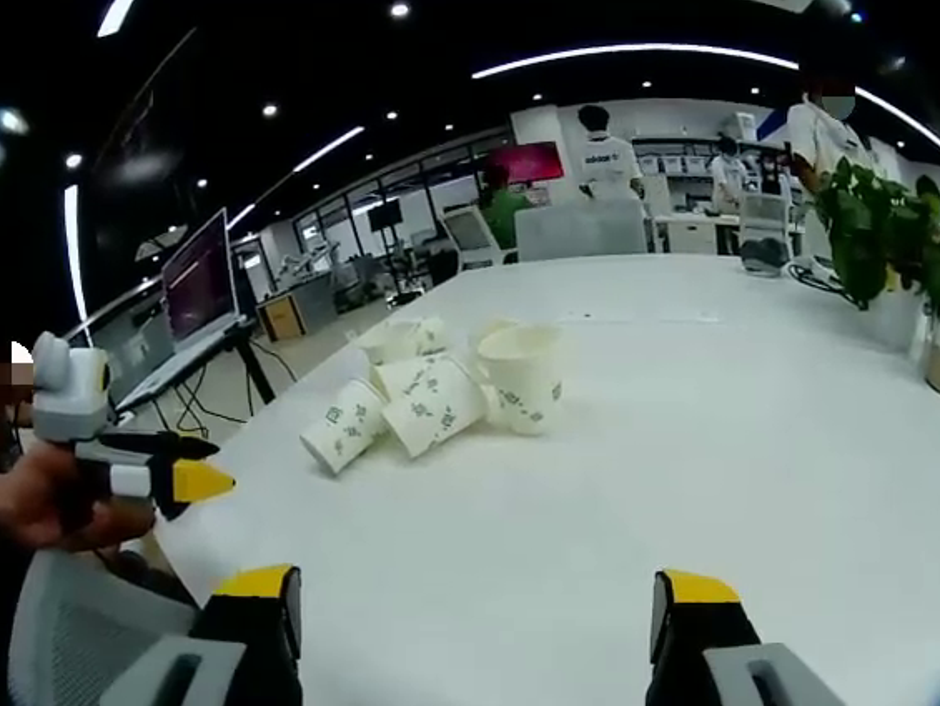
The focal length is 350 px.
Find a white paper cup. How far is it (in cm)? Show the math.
Position in the image: (348, 427)
Edge pixels: (328, 408), (367, 447)
Span in the image = sqrt((367 - 328)**2 + (447 - 408)**2) = 55 px
Real span ~ 5.5 cm
Depth = focal length * real span / span in the image = 350 * 5.5 / 55 = 35.0 cm
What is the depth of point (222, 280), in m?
0.53
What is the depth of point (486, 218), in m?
1.96
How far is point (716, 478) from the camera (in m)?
0.21
